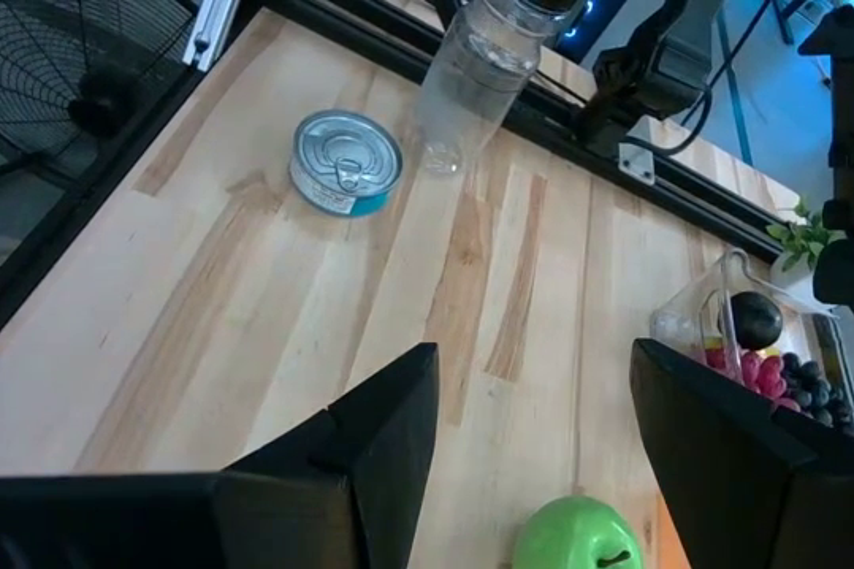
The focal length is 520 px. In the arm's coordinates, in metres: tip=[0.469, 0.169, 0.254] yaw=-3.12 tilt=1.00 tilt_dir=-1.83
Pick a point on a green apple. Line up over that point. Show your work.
Green apple: at (575, 538)
Spot straight below the gripper: (344, 529)
Error right in the picture ≈ 0.126 m
Error up in the picture ≈ -0.004 m
Picture right, in the arm's axes = (cos(yaw), sin(yaw)) = (cos(-3.12), sin(-3.12)) = (-1.000, -0.022)
Picture up, in the arm's axes = (-sin(yaw), cos(yaw)) = (0.022, -1.000)
Move = error right × picture right + error up × picture up = 0.126 × (-1.000, -0.022) + (-0.004) × (0.022, -1.000) = (-0.126, 0.001) m
Target = tip + move = (0.469, 0.169) + (-0.126, 0.001) = (0.343, 0.170) m
Length of the move = √((-0.126)² + 0.001²) = 0.126 m
Lined up already (within 0.02 m)? 0.126 ≥ 0.02, so no
